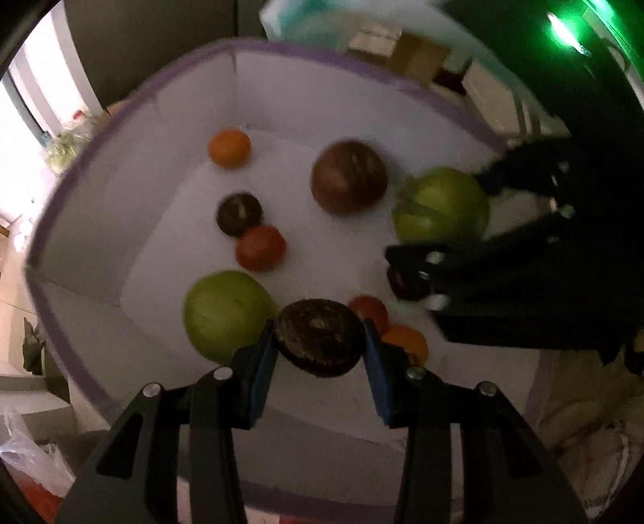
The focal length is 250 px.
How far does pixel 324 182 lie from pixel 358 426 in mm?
200

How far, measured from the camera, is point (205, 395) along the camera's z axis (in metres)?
0.06

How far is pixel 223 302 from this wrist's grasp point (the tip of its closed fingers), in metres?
0.06

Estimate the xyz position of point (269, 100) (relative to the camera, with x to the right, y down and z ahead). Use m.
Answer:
(-0.052, -0.167, 0.208)

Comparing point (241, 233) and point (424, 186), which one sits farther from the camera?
point (241, 233)

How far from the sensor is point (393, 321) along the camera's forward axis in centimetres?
20.2

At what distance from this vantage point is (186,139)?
0.609ft

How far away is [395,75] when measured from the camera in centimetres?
14.6

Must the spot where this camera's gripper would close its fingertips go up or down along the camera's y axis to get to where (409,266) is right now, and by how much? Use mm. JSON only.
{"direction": "up", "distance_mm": 34}

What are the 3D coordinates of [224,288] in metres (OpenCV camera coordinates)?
(-0.059, 0.013, 0.142)

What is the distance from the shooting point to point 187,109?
0.16 meters

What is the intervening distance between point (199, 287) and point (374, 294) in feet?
0.45

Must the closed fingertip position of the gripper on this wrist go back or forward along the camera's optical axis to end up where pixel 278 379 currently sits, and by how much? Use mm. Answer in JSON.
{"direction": "forward", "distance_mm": 48}

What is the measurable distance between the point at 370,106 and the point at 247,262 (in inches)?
6.57

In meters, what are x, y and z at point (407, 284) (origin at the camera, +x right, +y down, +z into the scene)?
(0.064, 0.014, 0.179)

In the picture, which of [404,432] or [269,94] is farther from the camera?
[269,94]

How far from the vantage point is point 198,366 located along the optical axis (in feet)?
0.56

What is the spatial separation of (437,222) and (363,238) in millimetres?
108

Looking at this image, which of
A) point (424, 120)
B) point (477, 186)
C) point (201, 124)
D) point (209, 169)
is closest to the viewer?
point (477, 186)

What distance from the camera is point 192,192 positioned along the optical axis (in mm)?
213

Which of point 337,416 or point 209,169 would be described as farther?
point 209,169

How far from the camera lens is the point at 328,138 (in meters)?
0.23

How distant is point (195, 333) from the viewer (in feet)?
0.44

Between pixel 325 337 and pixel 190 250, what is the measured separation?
158 millimetres

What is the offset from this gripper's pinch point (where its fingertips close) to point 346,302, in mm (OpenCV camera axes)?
(21, -4, 74)

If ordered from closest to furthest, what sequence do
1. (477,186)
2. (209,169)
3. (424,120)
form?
(477,186), (424,120), (209,169)

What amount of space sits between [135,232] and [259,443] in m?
0.19
